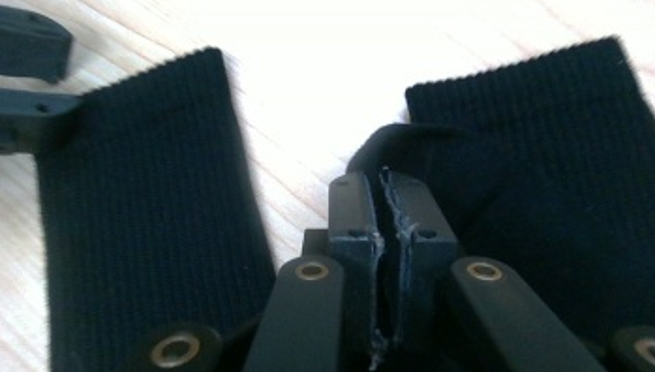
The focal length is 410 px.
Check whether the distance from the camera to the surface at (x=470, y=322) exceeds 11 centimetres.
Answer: No
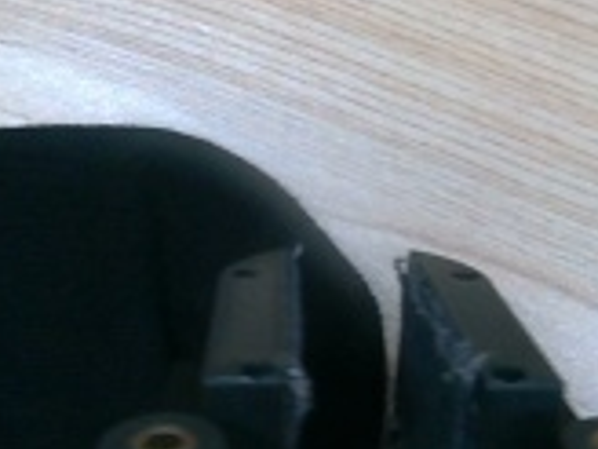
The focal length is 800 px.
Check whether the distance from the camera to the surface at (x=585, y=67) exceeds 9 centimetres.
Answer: Yes
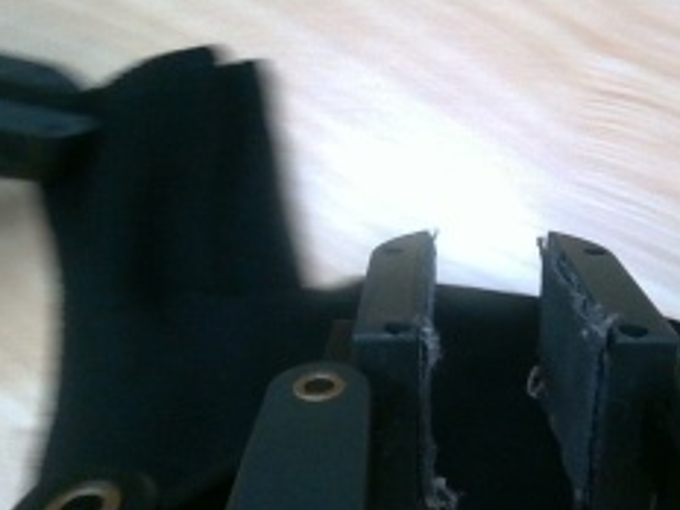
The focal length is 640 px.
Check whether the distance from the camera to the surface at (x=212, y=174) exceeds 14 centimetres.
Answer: Yes
